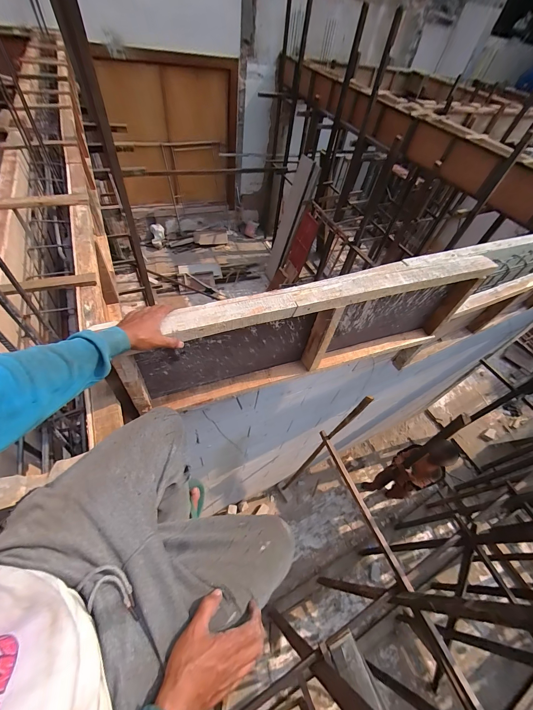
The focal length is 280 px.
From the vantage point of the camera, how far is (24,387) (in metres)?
0.383

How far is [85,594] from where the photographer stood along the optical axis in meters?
0.385

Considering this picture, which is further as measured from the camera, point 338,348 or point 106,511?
point 338,348

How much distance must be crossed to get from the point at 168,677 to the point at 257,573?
15.8 centimetres

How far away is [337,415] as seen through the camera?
2.029 meters

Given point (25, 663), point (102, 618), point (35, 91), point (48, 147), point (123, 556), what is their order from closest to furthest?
point (25, 663)
point (102, 618)
point (123, 556)
point (48, 147)
point (35, 91)

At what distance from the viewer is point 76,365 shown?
0.449 metres

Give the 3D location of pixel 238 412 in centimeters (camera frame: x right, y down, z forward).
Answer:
(-13.1, 26.6, 128.6)

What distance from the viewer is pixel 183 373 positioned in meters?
0.786

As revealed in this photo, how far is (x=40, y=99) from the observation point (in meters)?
1.538

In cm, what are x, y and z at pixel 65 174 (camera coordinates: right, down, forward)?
(-91.7, -82.4, 125.5)

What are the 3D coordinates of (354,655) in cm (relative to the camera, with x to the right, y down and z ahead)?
(47.3, 161.7, 148.3)

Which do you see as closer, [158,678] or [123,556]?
[158,678]

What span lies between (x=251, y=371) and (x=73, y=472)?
54.9 centimetres

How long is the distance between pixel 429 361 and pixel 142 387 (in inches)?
83.98

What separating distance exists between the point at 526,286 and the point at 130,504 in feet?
5.712

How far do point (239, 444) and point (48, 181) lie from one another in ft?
5.122

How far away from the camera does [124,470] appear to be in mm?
501

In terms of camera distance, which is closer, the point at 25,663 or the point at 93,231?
the point at 25,663

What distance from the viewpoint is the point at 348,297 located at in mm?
736

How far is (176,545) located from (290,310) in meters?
0.534

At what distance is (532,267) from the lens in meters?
1.568

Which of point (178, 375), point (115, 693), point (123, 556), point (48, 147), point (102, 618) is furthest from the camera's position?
point (48, 147)
